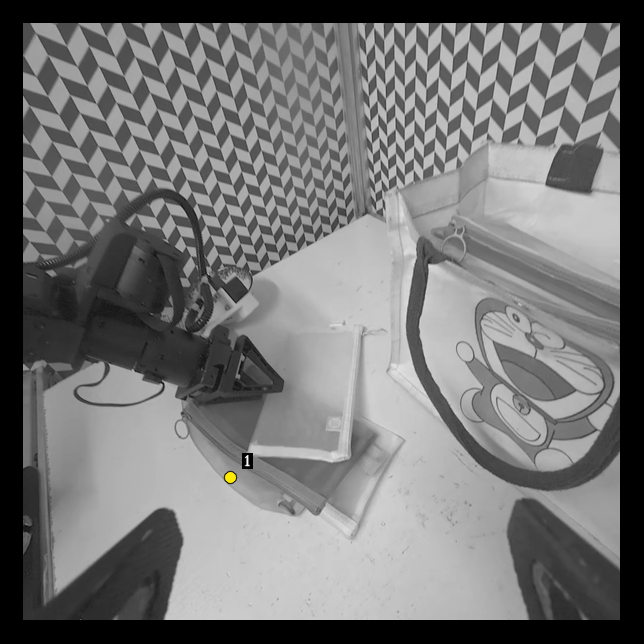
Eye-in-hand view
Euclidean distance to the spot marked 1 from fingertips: 13.3 inches
